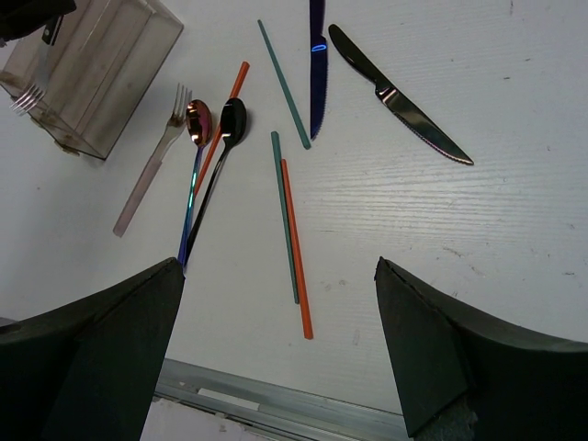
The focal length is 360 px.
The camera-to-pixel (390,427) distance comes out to 30.4 centimetres.
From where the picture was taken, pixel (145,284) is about 11.2 centimetres away.
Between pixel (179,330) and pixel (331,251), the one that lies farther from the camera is pixel (179,330).
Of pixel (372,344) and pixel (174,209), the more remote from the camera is pixel (174,209).
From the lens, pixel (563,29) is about 29.7 centimetres away.
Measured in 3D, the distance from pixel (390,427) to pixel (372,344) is 7.0 centimetres.
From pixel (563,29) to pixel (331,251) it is 27.2 centimetres.
